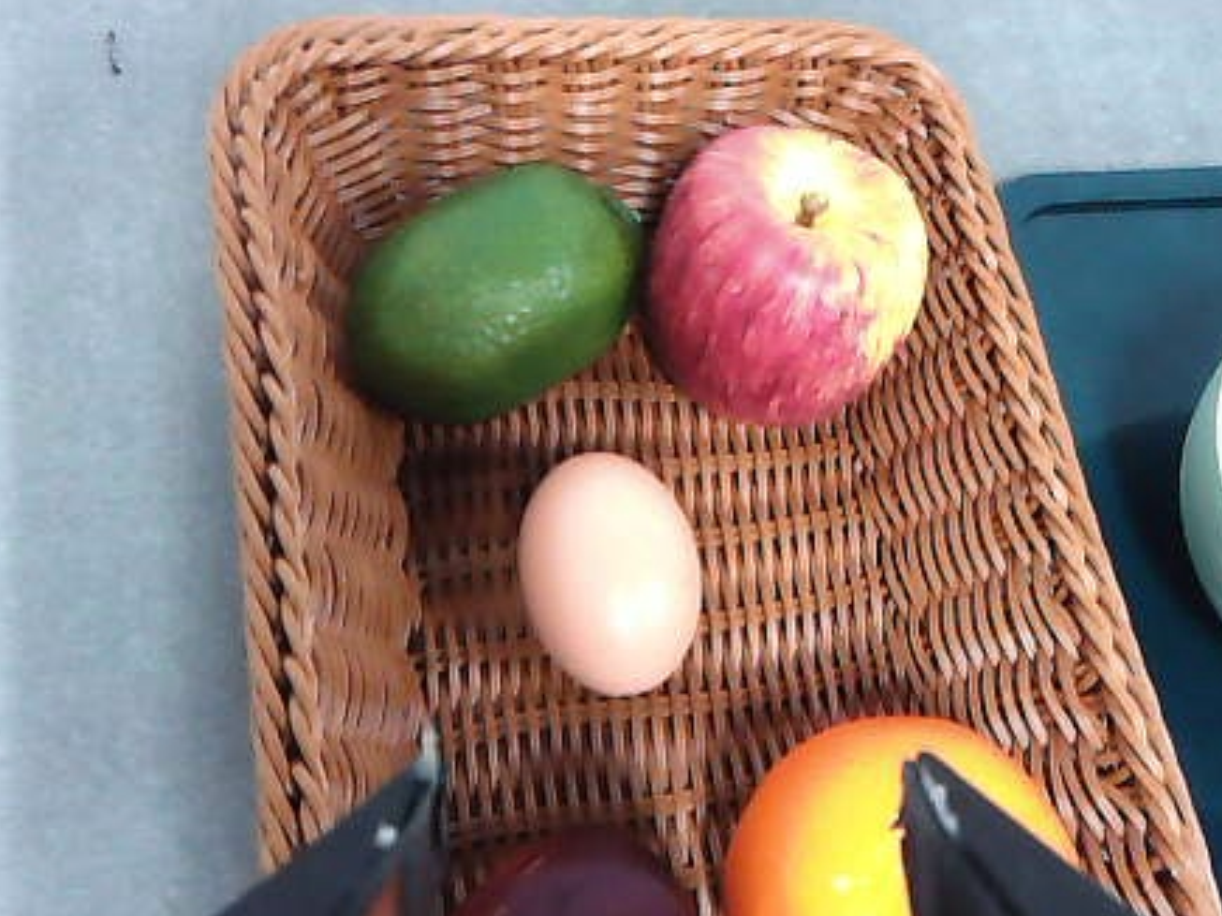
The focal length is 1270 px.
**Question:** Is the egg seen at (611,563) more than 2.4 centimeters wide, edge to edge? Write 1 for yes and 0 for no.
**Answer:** 1

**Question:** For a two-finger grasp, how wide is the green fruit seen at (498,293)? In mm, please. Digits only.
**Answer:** 51

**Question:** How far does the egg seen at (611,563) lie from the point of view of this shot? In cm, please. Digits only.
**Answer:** 29.7

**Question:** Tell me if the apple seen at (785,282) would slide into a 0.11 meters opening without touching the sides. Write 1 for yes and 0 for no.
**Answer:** 1

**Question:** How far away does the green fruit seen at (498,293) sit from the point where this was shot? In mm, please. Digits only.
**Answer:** 300

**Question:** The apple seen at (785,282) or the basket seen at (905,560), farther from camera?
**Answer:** basket

